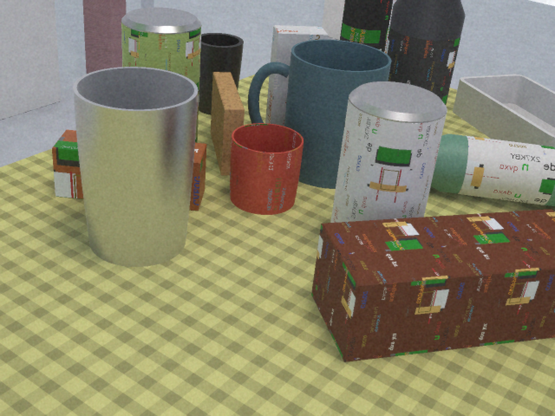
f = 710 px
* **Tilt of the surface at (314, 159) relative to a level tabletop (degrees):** 89°
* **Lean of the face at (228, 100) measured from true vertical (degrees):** 89°
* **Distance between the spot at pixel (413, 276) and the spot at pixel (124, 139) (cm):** 19.2 centimeters
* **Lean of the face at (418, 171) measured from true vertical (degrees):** 0°
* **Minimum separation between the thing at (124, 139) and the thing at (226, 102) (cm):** 8.5 centimeters
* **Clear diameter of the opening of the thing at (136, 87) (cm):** 7.5 centimeters
